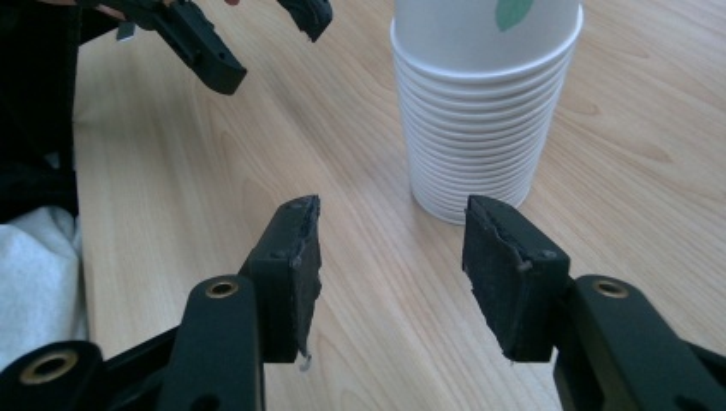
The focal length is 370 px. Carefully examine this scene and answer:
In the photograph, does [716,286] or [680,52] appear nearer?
[716,286]

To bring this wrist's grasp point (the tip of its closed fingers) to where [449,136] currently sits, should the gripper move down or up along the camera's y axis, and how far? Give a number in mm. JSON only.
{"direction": "up", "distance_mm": 36}

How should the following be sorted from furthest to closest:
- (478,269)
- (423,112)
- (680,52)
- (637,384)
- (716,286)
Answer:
(680,52) → (716,286) → (423,112) → (478,269) → (637,384)

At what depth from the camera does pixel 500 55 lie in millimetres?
125

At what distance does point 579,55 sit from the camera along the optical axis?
0.894ft

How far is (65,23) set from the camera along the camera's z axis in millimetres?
317

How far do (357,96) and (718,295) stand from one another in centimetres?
24.7

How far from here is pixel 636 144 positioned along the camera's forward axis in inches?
8.87

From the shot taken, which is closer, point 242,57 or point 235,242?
point 235,242

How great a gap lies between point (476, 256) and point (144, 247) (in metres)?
0.246

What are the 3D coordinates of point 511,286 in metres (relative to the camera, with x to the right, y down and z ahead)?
(0.030, 0.016, 0.075)

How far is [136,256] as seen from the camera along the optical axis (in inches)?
10.08

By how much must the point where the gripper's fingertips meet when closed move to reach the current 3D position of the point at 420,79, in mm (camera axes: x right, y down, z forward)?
(14, -55, 31)

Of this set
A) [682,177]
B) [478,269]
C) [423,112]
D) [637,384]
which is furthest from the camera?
[682,177]

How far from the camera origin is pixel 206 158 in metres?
0.292

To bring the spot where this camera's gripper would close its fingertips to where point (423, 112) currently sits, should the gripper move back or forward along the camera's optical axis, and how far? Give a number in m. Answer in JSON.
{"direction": "forward", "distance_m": 0.042}

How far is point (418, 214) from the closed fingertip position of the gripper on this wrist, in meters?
0.120

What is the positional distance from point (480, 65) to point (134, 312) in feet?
0.792

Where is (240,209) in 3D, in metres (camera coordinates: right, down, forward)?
(-0.085, 0.003, 0.259)

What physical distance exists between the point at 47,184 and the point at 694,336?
0.453 meters

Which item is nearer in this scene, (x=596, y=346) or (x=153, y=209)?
(x=596, y=346)

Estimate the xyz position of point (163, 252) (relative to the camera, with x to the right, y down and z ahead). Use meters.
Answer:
(-0.136, 0.033, 0.253)

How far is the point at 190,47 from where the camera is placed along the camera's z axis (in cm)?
16.5

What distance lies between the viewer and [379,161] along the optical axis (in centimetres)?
25.7

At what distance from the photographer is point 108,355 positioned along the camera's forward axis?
0.221m

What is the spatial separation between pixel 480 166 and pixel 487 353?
91 mm

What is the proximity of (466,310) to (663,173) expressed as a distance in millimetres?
141
